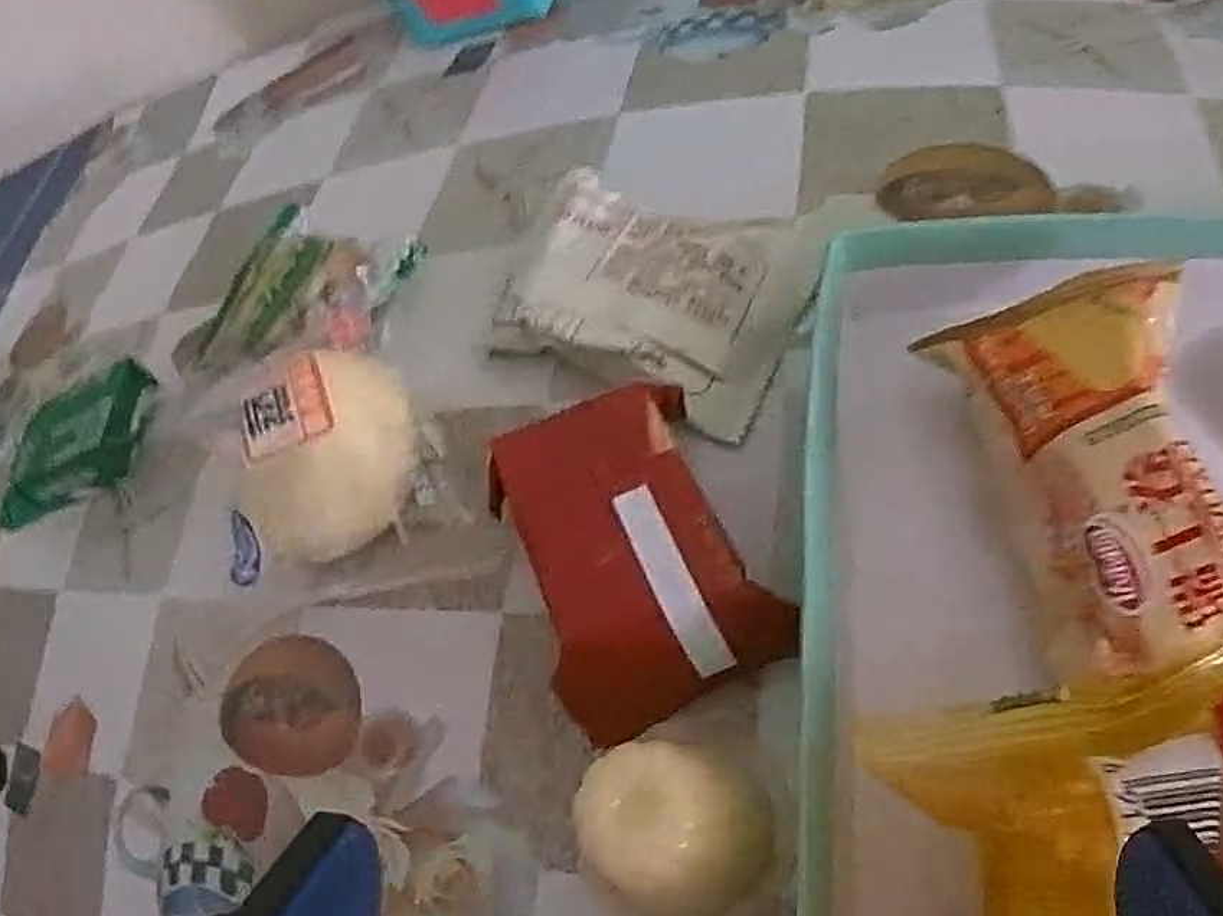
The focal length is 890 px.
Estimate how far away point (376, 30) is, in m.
0.363
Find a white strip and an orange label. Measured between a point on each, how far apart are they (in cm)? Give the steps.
White strip: pixel (648, 549), depth ≈ 18.7 cm
Orange label: pixel (310, 399), depth ≈ 20.5 cm
Offset in the image plane ≈ 9.8 cm
Depth offset = 20.5 - 18.7 = 1.8 cm
Total distance = √(offset in the image plane² + depth offset²) = √(9.8² + 1.8²) = 10.0 cm
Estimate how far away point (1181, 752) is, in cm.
13.2
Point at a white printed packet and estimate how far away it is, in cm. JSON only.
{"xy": [646, 297], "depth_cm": 22.6}
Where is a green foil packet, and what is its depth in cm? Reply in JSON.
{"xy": [81, 441], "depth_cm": 25.4}
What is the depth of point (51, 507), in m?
0.275
